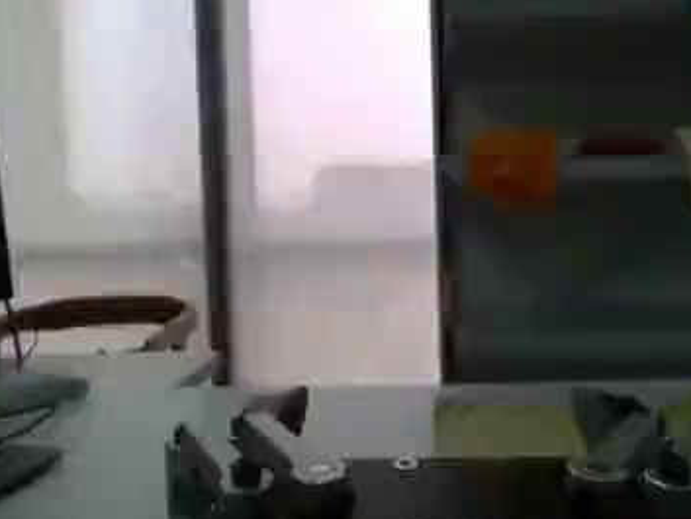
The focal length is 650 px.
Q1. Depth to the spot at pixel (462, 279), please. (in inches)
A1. The spot at pixel (462, 279) sits about 66 inches away.

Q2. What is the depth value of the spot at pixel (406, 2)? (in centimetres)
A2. Its depth is about 184 centimetres.

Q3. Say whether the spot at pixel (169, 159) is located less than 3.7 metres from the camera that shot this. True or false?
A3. true

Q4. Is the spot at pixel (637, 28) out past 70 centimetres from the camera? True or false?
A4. true

